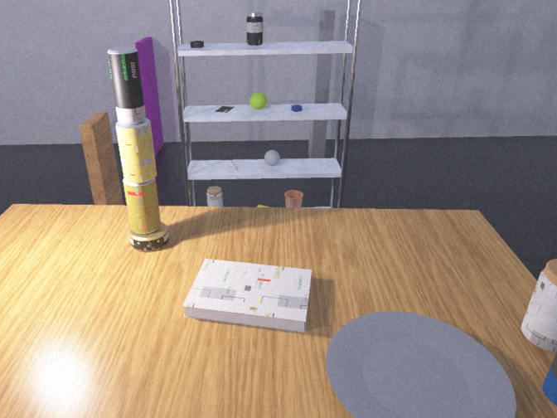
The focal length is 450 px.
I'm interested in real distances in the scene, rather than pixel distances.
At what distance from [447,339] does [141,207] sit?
619 millimetres

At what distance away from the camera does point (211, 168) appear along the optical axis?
1.877m

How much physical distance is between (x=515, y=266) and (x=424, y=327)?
308mm

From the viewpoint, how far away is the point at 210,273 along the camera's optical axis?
85.0 centimetres

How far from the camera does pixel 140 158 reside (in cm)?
85.9

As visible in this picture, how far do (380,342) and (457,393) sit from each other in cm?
12.8

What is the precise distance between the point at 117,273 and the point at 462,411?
0.645 meters

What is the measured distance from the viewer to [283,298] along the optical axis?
793 mm

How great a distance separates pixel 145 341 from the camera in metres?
0.723

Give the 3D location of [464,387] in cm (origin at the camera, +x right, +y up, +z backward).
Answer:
(26.6, -25.7, -66.5)

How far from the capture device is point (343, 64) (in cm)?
179.8

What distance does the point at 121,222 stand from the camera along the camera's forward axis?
3.466 feet

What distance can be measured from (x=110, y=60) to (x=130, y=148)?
6.41 inches

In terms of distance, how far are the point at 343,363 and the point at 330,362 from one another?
0.070 ft

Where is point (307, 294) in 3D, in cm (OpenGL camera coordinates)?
(5.0, -15.3, -80.3)

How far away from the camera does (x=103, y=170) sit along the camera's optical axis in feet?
6.658

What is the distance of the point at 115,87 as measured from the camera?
80.2cm

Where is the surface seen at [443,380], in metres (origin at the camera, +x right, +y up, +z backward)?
(0.239, -0.251, -0.675)
